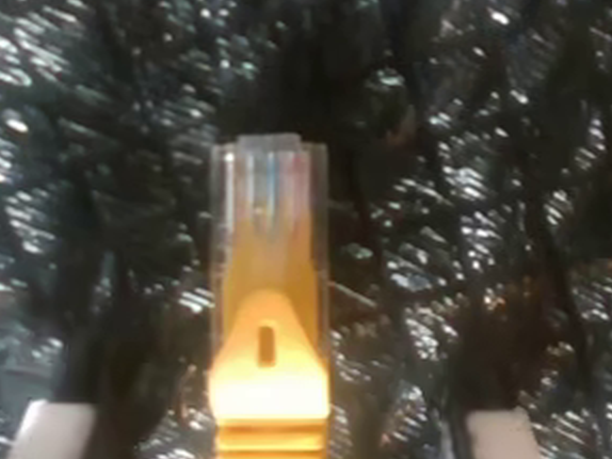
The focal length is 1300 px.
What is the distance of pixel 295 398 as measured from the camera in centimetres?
12.8

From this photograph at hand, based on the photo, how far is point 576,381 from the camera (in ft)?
0.474

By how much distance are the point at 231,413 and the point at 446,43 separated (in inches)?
1.66

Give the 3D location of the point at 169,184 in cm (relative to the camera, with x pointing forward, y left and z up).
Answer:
(13.3, 1.4, 0.5)

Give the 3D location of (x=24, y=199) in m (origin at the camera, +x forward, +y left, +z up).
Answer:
(0.133, 0.029, 0.003)

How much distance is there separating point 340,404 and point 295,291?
22 millimetres

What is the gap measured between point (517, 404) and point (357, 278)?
0.024 metres

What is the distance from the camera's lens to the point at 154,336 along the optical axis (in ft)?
0.461

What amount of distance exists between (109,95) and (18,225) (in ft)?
0.057

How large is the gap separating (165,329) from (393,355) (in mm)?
25

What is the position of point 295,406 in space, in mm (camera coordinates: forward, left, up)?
(129, 1, -17)

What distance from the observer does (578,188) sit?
135 mm

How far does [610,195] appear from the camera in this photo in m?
0.135

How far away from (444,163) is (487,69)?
11 millimetres

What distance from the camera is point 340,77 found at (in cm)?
12.9

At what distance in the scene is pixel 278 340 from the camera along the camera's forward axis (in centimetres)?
12.6

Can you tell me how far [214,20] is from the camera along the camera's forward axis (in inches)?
4.96

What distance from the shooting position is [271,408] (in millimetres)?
129
